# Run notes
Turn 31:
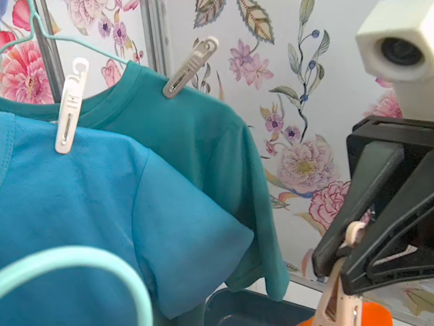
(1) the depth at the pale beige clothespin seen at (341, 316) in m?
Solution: Its depth is about 0.195 m.
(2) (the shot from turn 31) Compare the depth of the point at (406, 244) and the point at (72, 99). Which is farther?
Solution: The point at (72, 99) is more distant.
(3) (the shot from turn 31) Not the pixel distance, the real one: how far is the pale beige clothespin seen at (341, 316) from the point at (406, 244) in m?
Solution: About 0.050 m.
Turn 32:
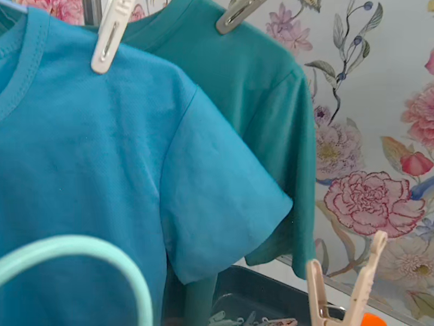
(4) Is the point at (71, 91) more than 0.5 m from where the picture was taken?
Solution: No
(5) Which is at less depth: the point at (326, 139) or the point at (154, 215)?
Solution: The point at (154, 215) is closer to the camera.
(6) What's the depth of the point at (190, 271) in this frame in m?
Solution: 0.354 m from the camera.
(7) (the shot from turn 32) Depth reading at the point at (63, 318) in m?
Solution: It's 0.372 m away.
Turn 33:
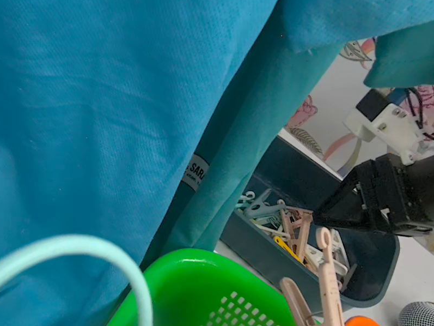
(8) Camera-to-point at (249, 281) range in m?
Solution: I'd estimate 0.316 m.
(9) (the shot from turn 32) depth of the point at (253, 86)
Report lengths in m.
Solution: About 0.346 m.
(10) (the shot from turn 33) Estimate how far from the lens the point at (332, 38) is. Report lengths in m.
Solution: 0.186 m, roughly.
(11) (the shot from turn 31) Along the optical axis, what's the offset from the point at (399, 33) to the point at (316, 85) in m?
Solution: Around 0.545 m, I think.
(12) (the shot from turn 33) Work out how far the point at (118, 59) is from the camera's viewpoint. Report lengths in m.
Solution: Roughly 0.186 m from the viewpoint.
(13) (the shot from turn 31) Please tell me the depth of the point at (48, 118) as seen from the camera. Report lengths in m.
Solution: The point at (48, 118) sits about 0.365 m away.
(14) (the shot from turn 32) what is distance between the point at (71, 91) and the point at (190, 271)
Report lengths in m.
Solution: roughly 0.195 m
